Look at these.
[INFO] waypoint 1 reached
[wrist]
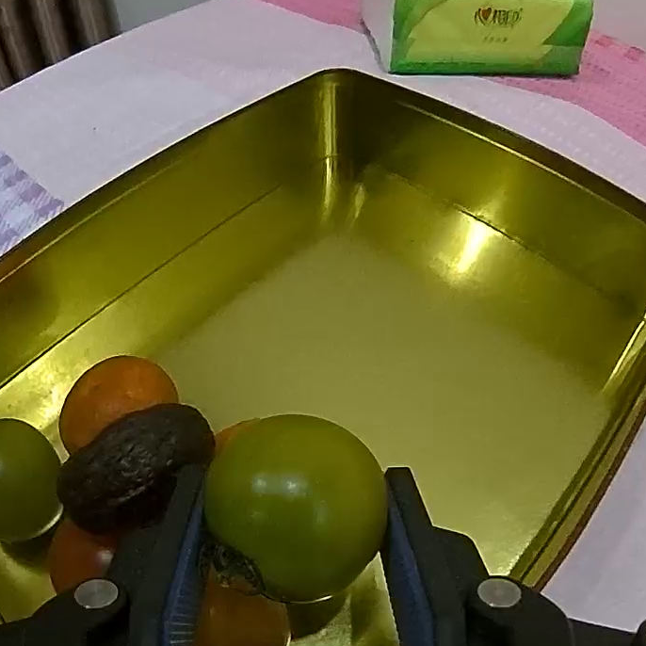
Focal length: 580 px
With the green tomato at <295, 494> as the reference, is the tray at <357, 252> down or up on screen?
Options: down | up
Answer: up
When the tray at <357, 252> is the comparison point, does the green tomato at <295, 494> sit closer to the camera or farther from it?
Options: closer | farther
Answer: closer
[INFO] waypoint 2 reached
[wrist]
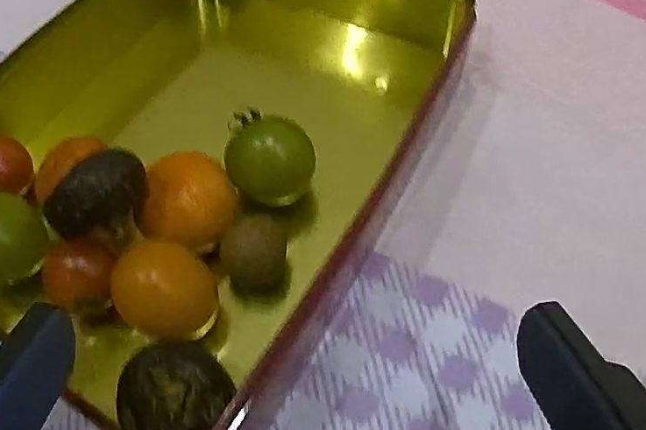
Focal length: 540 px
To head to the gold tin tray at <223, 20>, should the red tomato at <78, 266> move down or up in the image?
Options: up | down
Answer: up
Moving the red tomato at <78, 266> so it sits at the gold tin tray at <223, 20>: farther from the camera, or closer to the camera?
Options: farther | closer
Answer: farther
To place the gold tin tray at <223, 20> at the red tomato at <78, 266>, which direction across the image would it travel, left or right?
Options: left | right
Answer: left
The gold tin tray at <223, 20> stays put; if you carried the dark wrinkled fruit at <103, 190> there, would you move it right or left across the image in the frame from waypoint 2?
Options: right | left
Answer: right
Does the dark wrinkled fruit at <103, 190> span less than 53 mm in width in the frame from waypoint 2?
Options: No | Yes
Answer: Yes
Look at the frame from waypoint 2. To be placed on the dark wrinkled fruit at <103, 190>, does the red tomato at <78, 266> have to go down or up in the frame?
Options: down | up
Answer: up
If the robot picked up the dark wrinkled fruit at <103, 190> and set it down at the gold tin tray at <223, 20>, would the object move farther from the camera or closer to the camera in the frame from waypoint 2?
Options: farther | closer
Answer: farther
